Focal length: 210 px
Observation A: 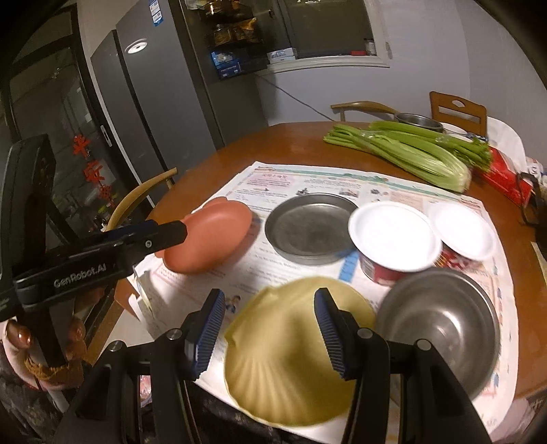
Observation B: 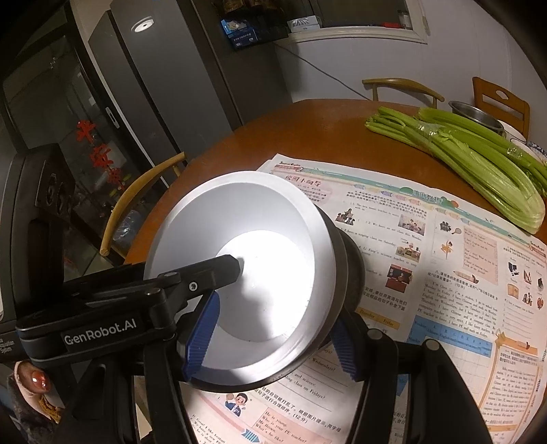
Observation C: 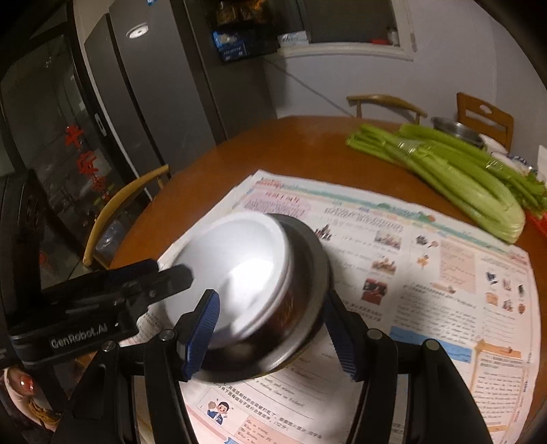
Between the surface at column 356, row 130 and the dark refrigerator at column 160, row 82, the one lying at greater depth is the dark refrigerator at column 160, row 82.
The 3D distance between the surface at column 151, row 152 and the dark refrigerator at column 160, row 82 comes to fifty-two centimetres.
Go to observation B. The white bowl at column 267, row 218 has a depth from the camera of thirteen centimetres.
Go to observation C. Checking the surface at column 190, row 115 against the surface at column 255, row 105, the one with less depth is the surface at column 190, row 115.
